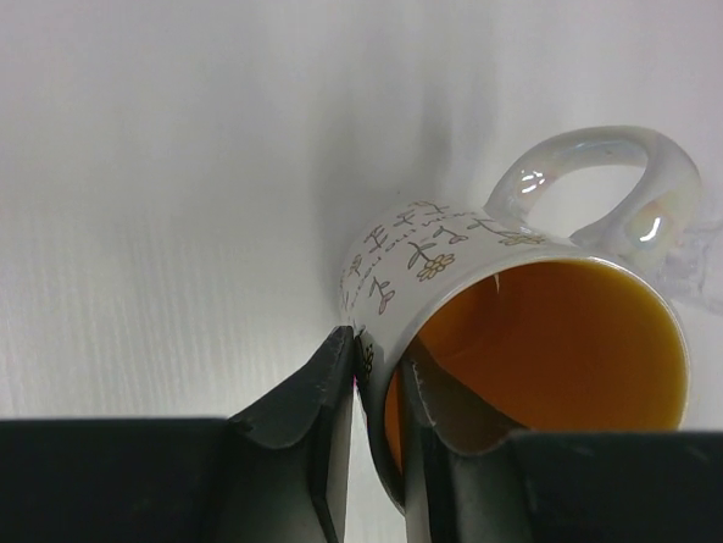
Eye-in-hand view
Query: distance camera point column 159, row 1
Report lengths in cm.
Result: 18.4 centimetres.
Query: please estimate depth for point column 502, row 364
Report lengths in cm.
Result: 18.2 centimetres.
Query: what's the real distance point column 271, row 98 to point column 626, row 27
Report lengths in cm.
Result: 20.8 centimetres.
Query: Say the depth of point column 271, row 98. Report lengths in cm.
Result: 20.4 centimetres.
Query: What's the camera depth reading for point column 153, row 178, in cm?
Result: 19.2 centimetres.
